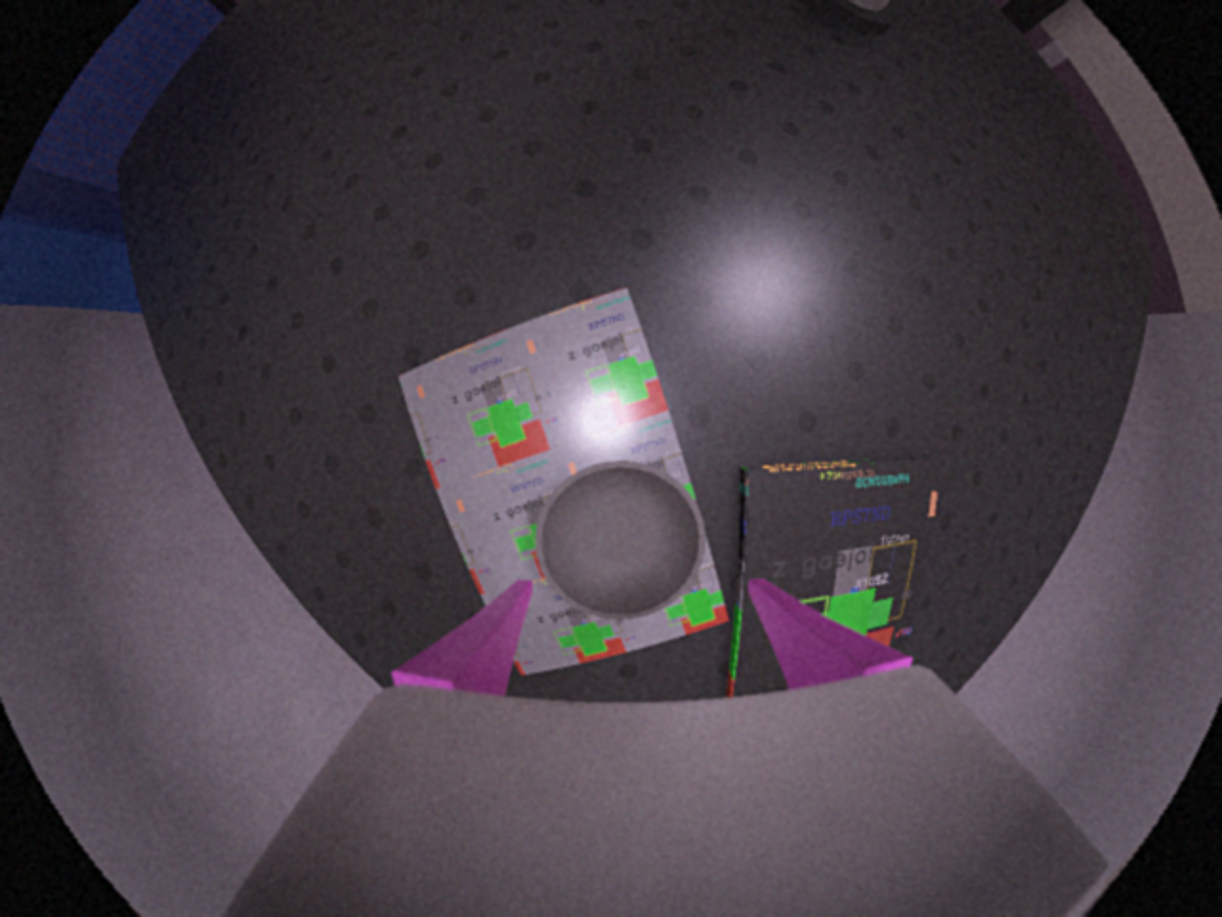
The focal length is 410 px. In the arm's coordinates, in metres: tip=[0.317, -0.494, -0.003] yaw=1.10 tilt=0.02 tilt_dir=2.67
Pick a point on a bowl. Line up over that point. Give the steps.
Bowl: at (619, 539)
Spot straight below the gripper: (633, 524)
Offset right in the picture: about -0.007 m
Offset up in the picture: about -0.008 m
Picture right, in the arm's axes = (cos(yaw), sin(yaw)) = (cos(1.10), sin(1.10)) = (0.454, 0.891)
Picture up, in the arm's axes = (-sin(yaw), cos(yaw)) = (-0.891, 0.454)
Move = offset right * picture right + offset up * picture up = -0.007 * (0.454, 0.891) + (-0.008) * (-0.891, 0.454) = (0.004, -0.010) m
Goal = tip + move = (0.317, -0.494) + (0.004, -0.010) = (0.321, -0.504) m
Distance to move = sqrt(0.004^2 + (-0.010)^2) = 0.011 m
Lined up to begin with (within 0.02 m)? 0.011 < 0.02, so yes
